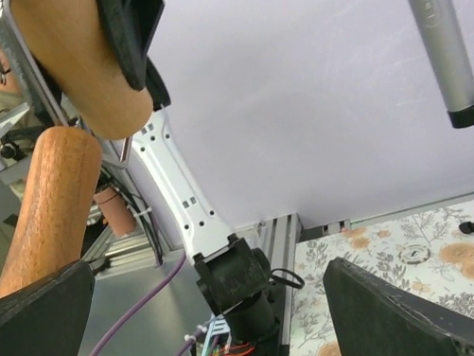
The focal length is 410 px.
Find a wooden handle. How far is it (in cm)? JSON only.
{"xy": [65, 162], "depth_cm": 16.4}
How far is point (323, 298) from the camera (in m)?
0.570
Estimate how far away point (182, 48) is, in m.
0.699
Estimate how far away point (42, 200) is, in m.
0.158
